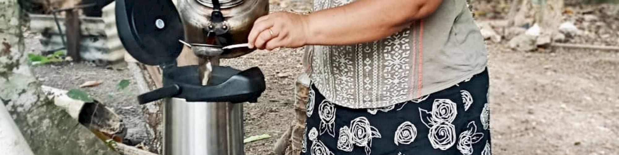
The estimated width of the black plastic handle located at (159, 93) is 0.02m.
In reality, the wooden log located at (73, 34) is 0.06m wide.
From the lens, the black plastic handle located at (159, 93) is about 2.49m away.
